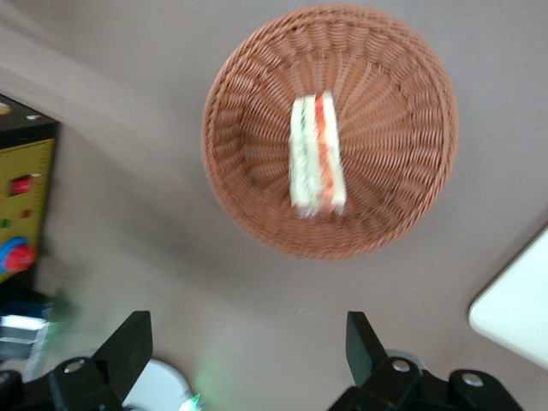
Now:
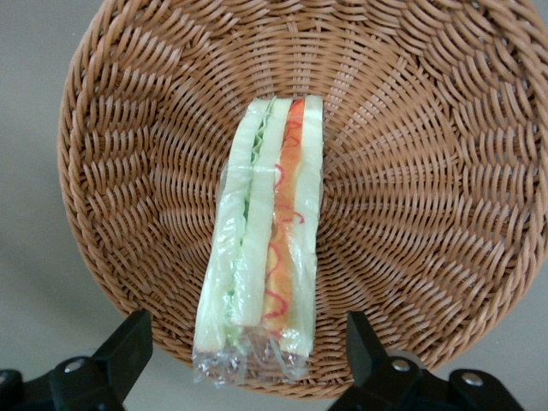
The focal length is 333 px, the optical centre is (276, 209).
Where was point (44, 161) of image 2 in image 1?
[177, 154]
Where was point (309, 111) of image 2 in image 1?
[325, 100]
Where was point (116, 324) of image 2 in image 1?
[226, 248]
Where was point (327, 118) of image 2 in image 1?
[334, 102]
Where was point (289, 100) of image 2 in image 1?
[314, 96]
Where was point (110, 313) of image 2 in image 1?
[221, 241]
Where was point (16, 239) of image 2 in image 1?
[162, 204]
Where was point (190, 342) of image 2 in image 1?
[278, 237]
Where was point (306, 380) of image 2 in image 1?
[345, 248]
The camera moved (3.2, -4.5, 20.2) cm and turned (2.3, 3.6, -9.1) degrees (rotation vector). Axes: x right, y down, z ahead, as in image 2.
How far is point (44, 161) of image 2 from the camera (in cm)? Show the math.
In image 1: (177, 154)
Lens distortion: small
Corrected for the turn = (177, 154) rotated by (-2.3, -3.6, 9.1) degrees = (164, 150)
Parallax in x = 164 − 44 = 120 px
Pixels from centre = 164 − 276 = -112 px
Depth = (focal length × move right − pixels from centre × move ahead) / parallax = (333 × 3.2 − (-112) × 20.2) / 120 = (1065.6 − (-2262.4)) / 120 = 3328 / 120 = 27.7 cm
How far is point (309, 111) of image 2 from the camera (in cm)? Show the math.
In image 1: (325, 100)
Lens distortion: small
Corrected for the turn = (325, 100) rotated by (-2.3, -3.6, 9.1) degrees = (319, 123)
Parallax in y = 123 − 111 = 12 px
Pixels from centre = 123 − 209 = -86 px
Depth = (focal length × move down − pixels from centre × move ahead) / parallax = (333 × (-4.5) − (-86) × 20.2) / 12 = (-1498.5 − (-1737.2)) / 12 = 238.7 / 12 = 19.9 cm
